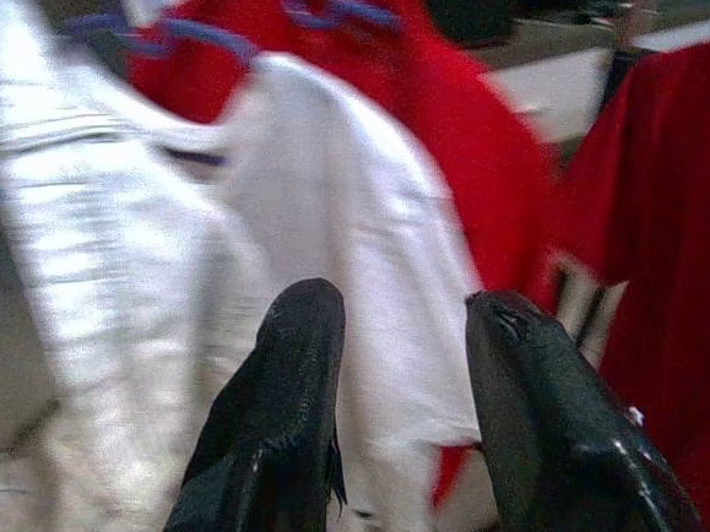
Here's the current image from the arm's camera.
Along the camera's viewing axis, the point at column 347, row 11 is 0.27 m out.
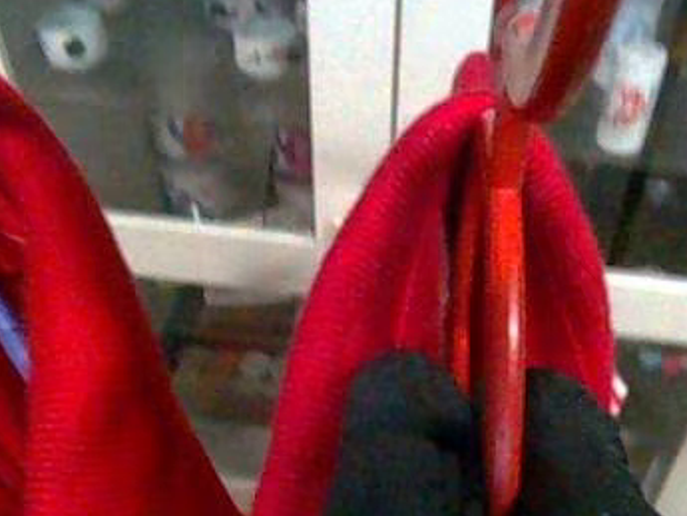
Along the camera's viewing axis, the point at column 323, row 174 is 0.68 m out.
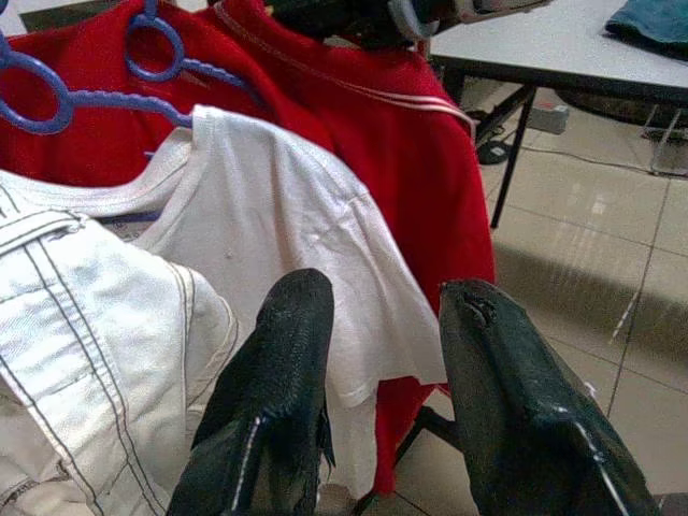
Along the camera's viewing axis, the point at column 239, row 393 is 0.06 m out.
